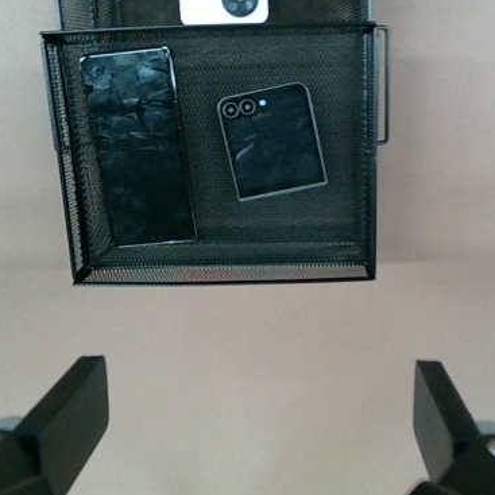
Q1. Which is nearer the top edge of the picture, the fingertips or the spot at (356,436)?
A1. the fingertips

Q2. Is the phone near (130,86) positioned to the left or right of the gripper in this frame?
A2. left

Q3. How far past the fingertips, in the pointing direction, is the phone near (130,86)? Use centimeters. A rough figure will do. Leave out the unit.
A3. 27

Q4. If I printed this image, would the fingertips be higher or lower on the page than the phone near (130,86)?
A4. lower

